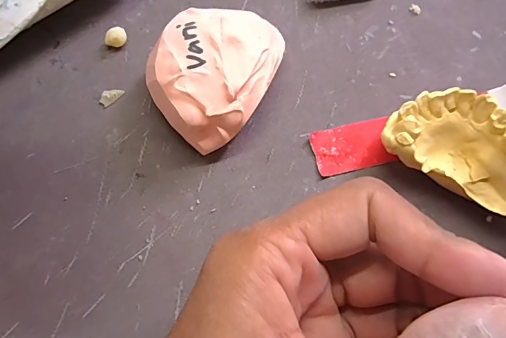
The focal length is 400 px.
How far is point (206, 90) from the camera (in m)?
0.155
